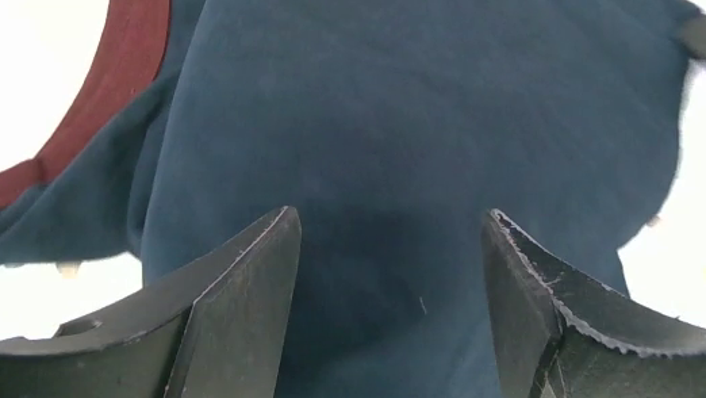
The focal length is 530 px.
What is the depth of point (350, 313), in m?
0.172
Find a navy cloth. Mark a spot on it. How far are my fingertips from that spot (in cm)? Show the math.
Where the fingertips would meet: at (388, 218), depth ~ 14.8 cm
Navy cloth: at (457, 58), depth ~ 19.9 cm
Ahead = object depth - fingertip depth = 19.9 - 14.8 = 5.1 cm
Right of the fingertips ~ 2.3 cm
Down from the fingertips ~ -5.2 cm
Straight-line distance = sqrt(ahead**2 + right**2 + down**2) = sqrt(5.1**2 + 2.3**2 + (-5.2)**2) = 7.6 cm
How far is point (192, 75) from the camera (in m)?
0.177
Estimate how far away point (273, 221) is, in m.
0.128
